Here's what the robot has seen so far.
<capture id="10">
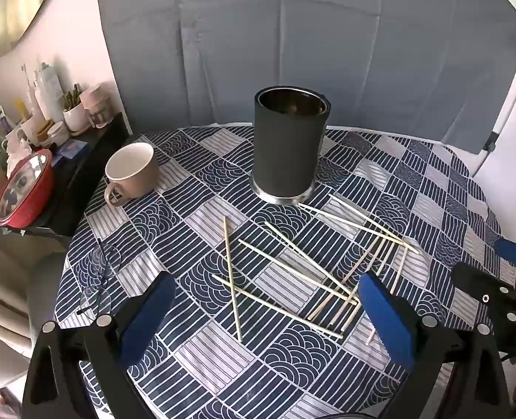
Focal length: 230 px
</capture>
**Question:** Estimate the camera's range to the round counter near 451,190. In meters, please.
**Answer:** 0.415 meters

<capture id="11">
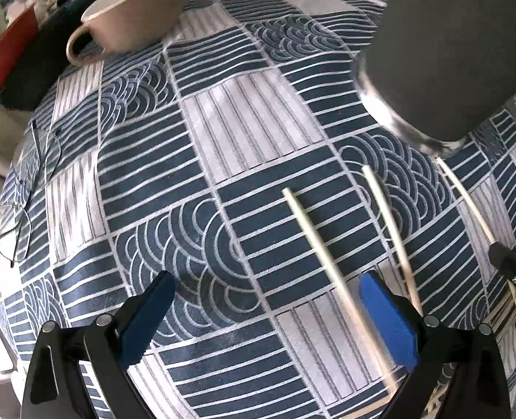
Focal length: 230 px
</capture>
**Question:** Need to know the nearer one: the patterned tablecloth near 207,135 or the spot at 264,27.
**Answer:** the patterned tablecloth near 207,135

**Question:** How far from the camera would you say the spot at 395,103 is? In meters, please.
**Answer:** 0.119 meters

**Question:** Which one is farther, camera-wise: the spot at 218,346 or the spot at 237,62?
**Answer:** the spot at 237,62

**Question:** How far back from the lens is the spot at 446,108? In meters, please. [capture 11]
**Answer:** 0.091 meters

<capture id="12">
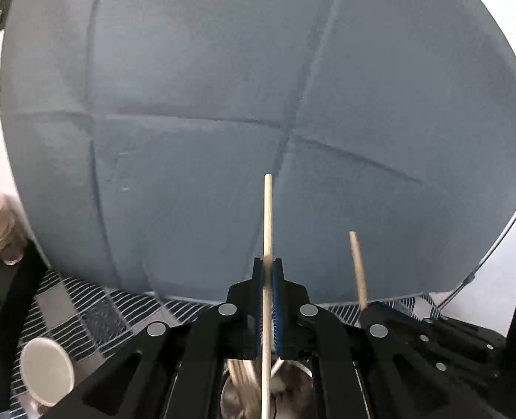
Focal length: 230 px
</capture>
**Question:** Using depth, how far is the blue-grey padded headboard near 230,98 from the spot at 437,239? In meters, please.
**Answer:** 0.425 meters

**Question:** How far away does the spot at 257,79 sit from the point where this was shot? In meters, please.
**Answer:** 0.165 meters

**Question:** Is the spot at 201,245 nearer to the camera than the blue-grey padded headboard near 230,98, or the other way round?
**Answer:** the blue-grey padded headboard near 230,98

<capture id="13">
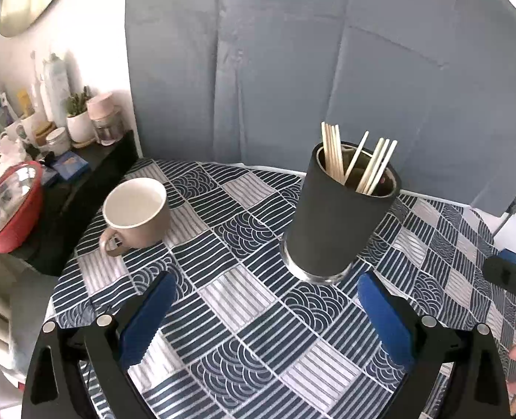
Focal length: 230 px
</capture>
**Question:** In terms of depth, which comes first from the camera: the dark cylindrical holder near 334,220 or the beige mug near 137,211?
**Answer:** the dark cylindrical holder

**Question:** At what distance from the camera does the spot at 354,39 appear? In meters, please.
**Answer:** 0.262 meters

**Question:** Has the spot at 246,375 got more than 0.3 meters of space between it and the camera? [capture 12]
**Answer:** no

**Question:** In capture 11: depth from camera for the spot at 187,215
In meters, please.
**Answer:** 0.123 meters

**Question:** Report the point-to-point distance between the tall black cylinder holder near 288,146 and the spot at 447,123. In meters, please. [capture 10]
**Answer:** 0.584 meters

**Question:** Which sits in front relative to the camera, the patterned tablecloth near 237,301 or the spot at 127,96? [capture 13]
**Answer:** the patterned tablecloth near 237,301

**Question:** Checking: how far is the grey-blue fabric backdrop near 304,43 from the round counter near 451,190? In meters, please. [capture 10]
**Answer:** 0.491 meters

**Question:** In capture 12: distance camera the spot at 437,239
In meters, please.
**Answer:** 0.330 meters

